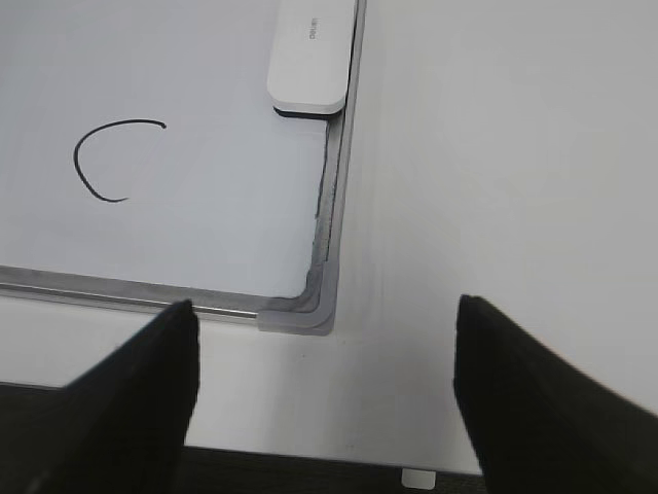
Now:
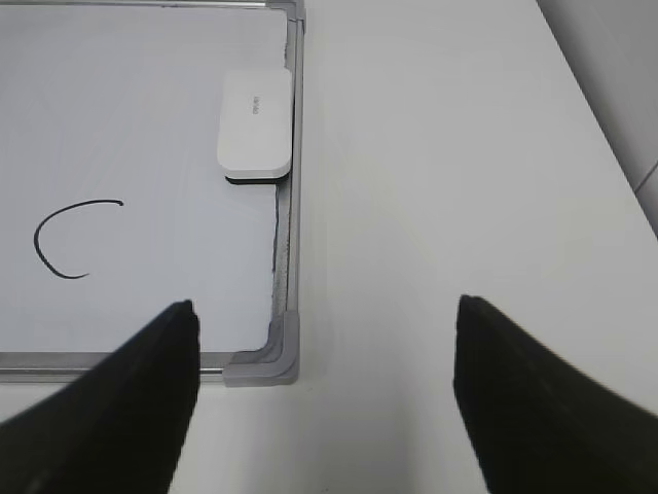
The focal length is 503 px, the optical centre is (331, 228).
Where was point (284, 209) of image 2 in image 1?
[333, 149]
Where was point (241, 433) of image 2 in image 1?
[270, 380]
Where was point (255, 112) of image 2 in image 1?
[312, 37]
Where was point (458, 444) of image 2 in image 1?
hidden
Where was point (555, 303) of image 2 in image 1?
[620, 283]
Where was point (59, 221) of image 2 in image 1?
[99, 139]
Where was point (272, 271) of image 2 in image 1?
[315, 216]
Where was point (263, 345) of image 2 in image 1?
[300, 293]
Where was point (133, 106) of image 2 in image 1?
[181, 18]
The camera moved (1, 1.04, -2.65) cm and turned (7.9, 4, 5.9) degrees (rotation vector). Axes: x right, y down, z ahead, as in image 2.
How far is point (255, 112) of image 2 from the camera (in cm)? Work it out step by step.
Same point in image 1: (312, 37)
Lens distortion: small
With the camera's turn undone = (312, 37) rotated by (-7.9, -4, -5.9) degrees = (263, 116)
Disparity in x = 263 − 255 = 8 px, too small to triangulate
Depth by eye ≈ 44.9 cm
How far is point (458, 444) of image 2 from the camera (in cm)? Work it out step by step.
Same point in image 1: hidden, so can't triangulate
Depth by eye ≈ 31.0 cm
